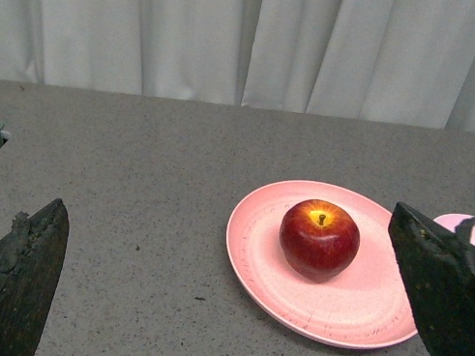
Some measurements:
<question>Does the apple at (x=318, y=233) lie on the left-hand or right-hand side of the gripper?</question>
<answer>Right</answer>
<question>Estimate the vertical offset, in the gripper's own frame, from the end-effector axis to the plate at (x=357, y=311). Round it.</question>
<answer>Down 28 centimeters</answer>
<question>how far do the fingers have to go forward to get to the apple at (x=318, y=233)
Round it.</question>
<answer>21 centimeters</answer>
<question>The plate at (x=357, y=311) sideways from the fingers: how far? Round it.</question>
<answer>Right 16 centimeters</answer>
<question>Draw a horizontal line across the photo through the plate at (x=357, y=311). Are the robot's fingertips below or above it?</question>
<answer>Above</answer>
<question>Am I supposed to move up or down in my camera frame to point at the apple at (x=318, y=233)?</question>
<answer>Down</answer>
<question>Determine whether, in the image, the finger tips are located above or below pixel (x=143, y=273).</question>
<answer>Above</answer>
